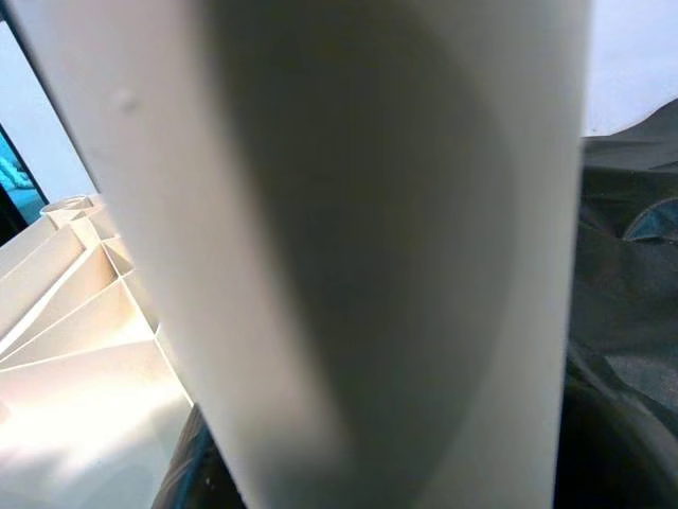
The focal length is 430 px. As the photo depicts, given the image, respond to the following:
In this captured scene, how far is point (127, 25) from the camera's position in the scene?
4.0 centimetres

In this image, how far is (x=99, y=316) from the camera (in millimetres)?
266

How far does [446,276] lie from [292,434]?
29mm

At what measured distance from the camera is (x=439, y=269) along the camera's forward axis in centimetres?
4.7

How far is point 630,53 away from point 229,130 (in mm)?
510

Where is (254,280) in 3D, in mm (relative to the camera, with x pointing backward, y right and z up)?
(-48, -9, -3)

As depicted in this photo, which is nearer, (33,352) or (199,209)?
(199,209)

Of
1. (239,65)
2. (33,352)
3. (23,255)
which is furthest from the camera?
(23,255)

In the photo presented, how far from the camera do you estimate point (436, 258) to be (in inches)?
1.84

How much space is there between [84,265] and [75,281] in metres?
0.019

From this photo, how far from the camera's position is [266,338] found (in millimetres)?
51

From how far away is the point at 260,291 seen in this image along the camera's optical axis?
4.8cm

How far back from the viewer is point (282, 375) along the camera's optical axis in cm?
5.2

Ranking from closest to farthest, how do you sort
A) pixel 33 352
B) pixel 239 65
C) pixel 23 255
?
pixel 239 65, pixel 33 352, pixel 23 255

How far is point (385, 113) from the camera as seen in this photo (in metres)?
0.041

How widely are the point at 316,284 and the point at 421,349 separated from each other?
1.5cm

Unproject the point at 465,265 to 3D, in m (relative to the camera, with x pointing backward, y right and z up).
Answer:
(-0.048, 0.014, -0.002)

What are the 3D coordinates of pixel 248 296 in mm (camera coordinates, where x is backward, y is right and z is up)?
(-49, -10, -5)

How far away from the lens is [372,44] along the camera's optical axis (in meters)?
0.039

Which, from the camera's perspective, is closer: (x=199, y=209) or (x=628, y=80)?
(x=199, y=209)

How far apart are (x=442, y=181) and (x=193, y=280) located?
3.0cm

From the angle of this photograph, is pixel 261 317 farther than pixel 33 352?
No
